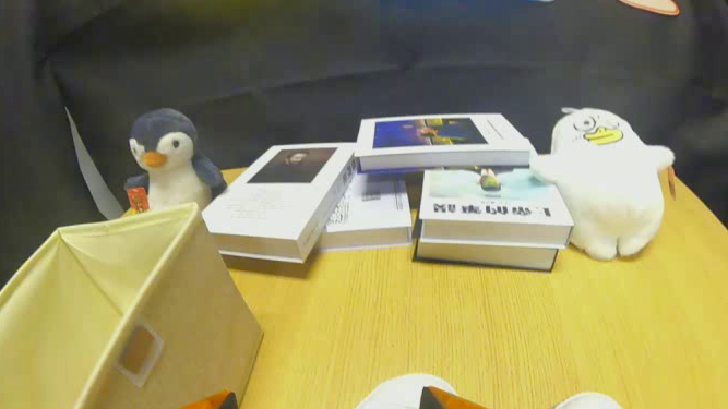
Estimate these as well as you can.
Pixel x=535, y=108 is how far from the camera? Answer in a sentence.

I'd say 68.9 centimetres.

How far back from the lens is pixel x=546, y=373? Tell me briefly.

About 25.5 centimetres from the camera.

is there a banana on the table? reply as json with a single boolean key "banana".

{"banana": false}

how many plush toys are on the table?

two plush toys

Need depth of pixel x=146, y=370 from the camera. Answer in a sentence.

The depth is 15.2 centimetres.

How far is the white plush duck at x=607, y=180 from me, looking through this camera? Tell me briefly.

34.3 centimetres or so.

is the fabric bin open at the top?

yes, the fabric bin is open at the top.

